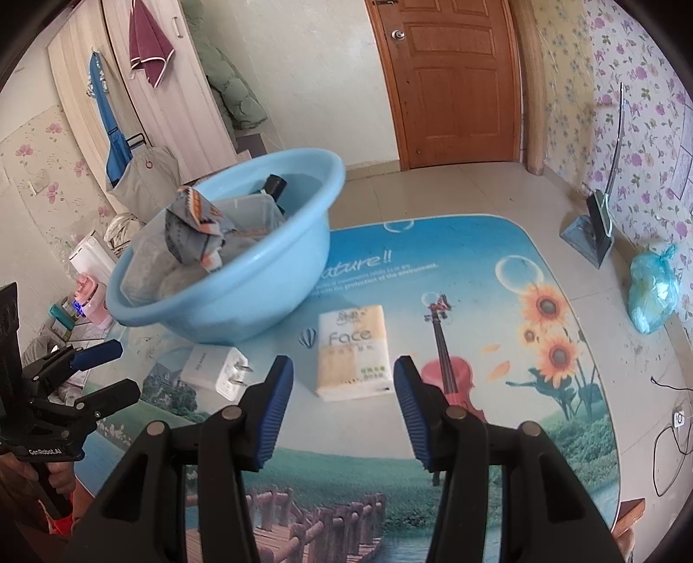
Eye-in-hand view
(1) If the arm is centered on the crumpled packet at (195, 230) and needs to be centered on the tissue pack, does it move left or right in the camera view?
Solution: Right.
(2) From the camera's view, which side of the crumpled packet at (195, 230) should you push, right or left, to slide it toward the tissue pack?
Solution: Left.
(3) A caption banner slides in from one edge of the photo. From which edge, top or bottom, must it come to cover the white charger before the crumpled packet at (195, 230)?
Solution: Bottom.
